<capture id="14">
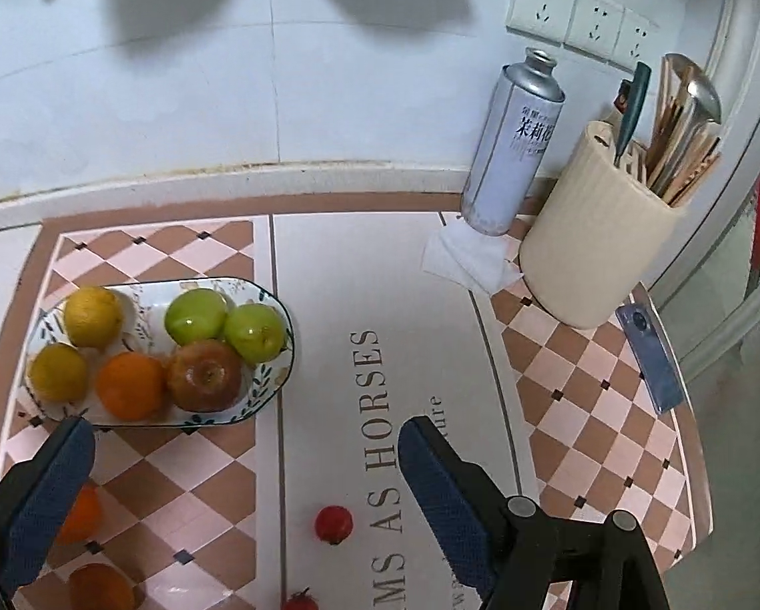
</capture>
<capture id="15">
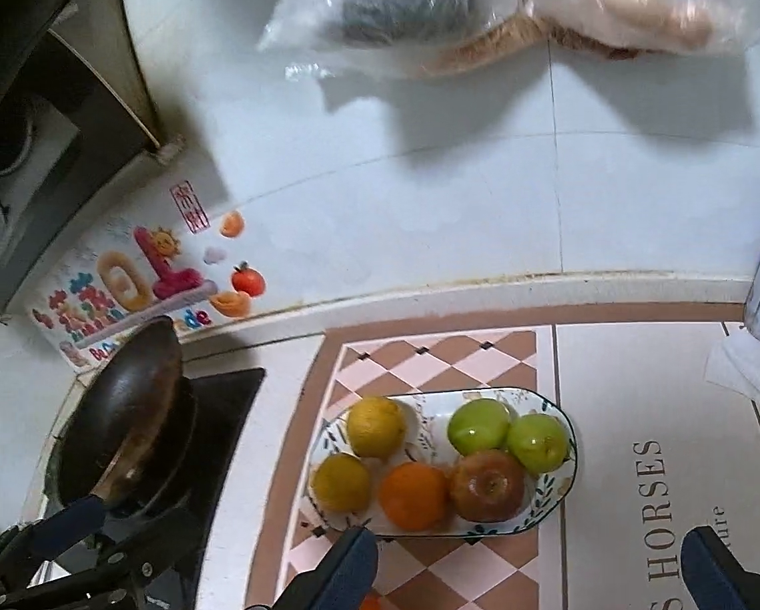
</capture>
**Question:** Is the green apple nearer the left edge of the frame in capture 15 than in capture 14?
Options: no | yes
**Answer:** no

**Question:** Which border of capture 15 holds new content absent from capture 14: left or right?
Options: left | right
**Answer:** left

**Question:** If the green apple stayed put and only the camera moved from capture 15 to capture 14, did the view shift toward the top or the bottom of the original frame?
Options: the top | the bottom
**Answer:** the bottom

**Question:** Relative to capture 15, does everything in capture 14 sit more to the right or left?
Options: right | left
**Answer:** left

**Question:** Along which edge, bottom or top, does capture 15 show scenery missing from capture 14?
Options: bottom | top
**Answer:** top

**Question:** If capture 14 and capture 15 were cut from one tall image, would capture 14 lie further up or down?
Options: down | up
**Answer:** down

